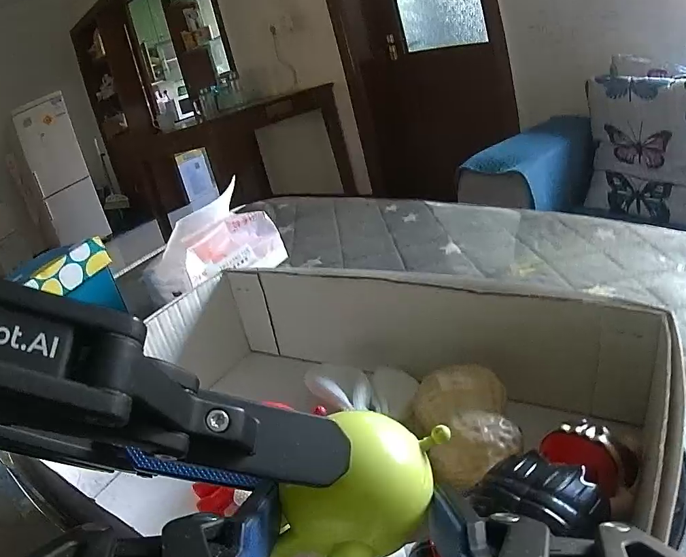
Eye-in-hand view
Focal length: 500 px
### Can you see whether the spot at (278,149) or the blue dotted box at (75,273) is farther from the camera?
When the spot at (278,149) and the blue dotted box at (75,273) are compared by camera distance, the farther is the spot at (278,149).

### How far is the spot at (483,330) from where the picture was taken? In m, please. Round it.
The depth of the spot at (483,330) is 0.26 m.

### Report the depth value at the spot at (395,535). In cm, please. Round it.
The camera sees the spot at (395,535) at a depth of 13 cm.

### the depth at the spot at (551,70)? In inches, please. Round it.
The spot at (551,70) lies at roughly 68 in from the camera.

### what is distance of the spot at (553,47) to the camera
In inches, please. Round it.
The depth of the spot at (553,47) is 66 in.

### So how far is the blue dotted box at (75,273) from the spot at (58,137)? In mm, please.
The blue dotted box at (75,273) and the spot at (58,137) are 4033 mm apart.

